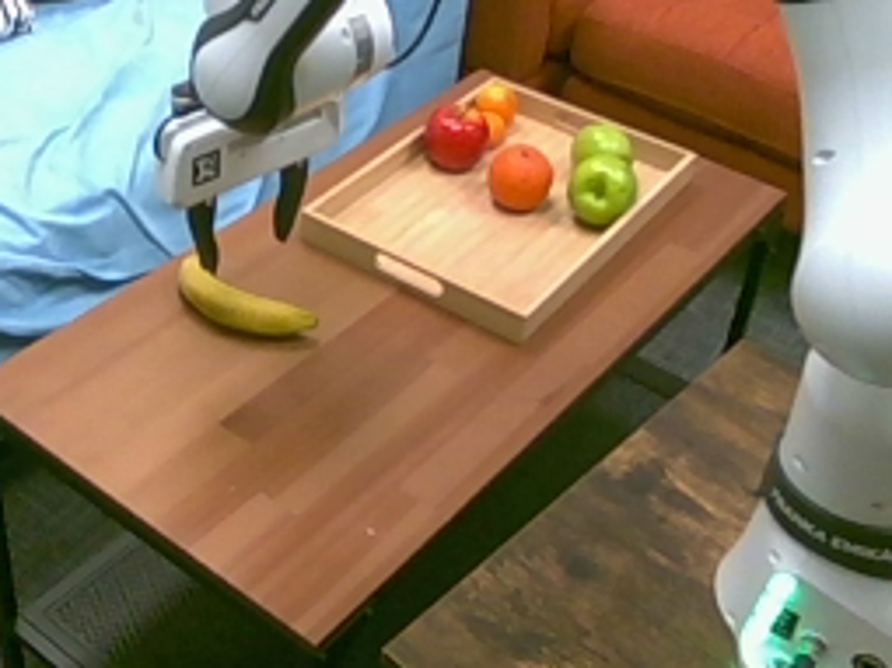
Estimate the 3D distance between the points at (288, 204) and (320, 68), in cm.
28.0
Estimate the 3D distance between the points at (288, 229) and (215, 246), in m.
0.091
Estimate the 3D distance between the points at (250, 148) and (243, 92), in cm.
20.5
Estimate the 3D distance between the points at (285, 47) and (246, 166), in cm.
25.8
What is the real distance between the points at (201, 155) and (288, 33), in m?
0.239
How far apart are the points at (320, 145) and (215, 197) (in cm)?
12.0
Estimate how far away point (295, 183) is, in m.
1.334
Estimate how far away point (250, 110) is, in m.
1.064
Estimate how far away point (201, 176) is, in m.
1.238
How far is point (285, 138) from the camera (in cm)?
128.3
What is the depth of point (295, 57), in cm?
103.6
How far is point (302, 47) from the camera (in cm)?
102.6
